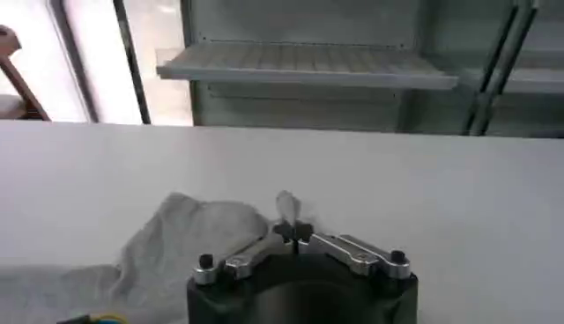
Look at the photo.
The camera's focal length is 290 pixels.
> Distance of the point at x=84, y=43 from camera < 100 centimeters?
no
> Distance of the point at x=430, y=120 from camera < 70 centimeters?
no
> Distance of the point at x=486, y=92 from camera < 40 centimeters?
no
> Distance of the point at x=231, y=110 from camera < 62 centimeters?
no
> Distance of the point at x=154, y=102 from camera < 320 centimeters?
yes
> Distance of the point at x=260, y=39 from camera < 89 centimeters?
no
